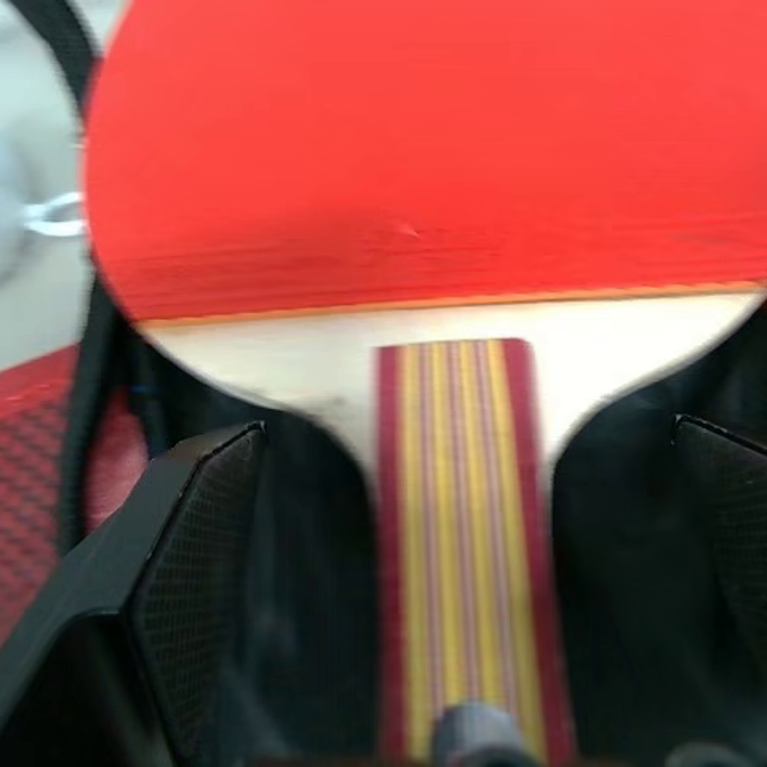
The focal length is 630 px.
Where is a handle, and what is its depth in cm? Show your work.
Pixel: (459, 526)
Edges: (471, 341), (477, 700)
Size in the image = √((477 - 471)² + (700 - 341)²) = 359 px
Actual size ≈ 5.5 cm
Distance from the camera = focal length · actual size / size in the image = 630 · 5.5 / 359 = 9.7 cm
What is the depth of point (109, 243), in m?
0.120
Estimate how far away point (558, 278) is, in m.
0.110
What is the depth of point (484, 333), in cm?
10.9
